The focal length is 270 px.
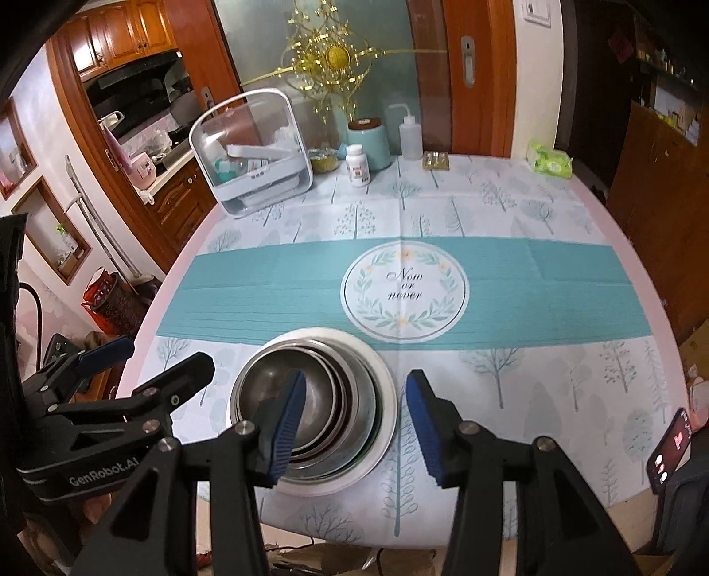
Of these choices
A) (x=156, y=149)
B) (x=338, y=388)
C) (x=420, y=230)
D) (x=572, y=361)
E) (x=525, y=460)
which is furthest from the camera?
(x=156, y=149)

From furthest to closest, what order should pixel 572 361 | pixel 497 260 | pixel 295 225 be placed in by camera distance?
pixel 295 225
pixel 497 260
pixel 572 361

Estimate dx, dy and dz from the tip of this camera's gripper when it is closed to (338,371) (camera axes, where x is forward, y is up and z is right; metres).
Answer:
(0.144, -0.031, -0.019)

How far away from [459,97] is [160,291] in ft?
3.09

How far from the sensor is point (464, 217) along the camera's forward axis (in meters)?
0.50

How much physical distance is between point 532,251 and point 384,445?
42.2 cm

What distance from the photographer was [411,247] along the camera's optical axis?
0.47 meters

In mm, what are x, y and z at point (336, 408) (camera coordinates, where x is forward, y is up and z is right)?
(242, -97, -18)

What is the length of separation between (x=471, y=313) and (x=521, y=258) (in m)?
0.17

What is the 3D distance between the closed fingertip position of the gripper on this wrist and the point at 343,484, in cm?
20.5

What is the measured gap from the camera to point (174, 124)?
155.2cm

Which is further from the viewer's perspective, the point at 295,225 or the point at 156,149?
the point at 156,149

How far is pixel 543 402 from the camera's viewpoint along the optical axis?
10.88 inches

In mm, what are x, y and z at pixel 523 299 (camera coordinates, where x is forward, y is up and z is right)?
(370, 9, 266)

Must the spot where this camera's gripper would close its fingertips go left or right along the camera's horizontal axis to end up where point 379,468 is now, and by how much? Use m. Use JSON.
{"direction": "right", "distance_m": 0.027}

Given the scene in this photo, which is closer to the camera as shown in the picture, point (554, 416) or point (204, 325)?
point (554, 416)

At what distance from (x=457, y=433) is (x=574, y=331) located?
389 millimetres

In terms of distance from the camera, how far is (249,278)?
1.626 feet

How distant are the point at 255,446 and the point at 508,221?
57.3cm

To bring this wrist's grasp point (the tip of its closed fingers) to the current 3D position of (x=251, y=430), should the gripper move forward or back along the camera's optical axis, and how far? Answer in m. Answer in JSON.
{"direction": "back", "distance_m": 0.050}

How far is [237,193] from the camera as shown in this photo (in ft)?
1.86

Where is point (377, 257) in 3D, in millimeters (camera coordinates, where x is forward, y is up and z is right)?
(471, 85, 38)

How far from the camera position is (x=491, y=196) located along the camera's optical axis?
53.5cm

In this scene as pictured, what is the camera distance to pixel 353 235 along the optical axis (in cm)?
51.7

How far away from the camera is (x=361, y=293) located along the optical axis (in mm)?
430

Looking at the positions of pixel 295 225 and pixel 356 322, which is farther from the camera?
pixel 295 225

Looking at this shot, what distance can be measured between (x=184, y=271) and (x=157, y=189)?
1.03 meters
